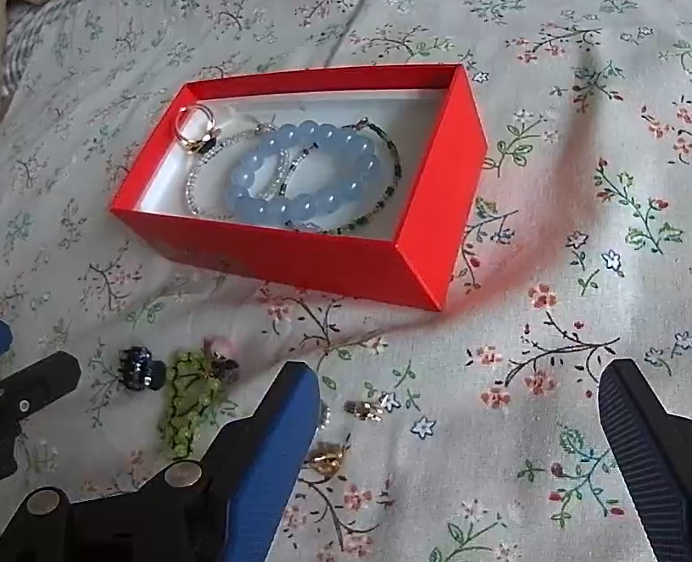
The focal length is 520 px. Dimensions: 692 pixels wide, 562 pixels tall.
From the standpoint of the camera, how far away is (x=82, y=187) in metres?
0.383

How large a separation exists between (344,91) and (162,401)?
185mm

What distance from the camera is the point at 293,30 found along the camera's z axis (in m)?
0.405

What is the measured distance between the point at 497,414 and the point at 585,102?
6.55 inches

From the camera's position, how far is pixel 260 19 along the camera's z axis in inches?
16.97

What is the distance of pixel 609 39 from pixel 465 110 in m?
0.129

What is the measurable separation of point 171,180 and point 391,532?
0.217 metres

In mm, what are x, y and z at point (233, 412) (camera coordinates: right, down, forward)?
(-54, 61, 235)

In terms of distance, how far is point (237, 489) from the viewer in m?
0.079

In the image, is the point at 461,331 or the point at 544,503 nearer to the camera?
the point at 544,503

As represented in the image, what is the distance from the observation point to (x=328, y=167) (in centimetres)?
23.8

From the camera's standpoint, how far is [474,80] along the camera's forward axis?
276 millimetres

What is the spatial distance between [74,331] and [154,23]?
1.202 feet

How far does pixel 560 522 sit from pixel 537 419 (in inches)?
1.65

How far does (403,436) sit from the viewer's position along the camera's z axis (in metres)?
0.205

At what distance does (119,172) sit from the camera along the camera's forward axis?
1.217 feet

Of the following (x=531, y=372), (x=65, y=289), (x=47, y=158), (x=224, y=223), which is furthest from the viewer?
(x=47, y=158)

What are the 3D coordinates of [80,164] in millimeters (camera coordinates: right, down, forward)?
(-232, -91, 399)

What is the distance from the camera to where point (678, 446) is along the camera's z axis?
7.2 cm

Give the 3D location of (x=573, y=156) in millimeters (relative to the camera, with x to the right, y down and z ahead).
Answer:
(108, -60, 229)

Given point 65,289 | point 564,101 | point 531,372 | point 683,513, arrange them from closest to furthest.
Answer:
point 683,513, point 531,372, point 564,101, point 65,289
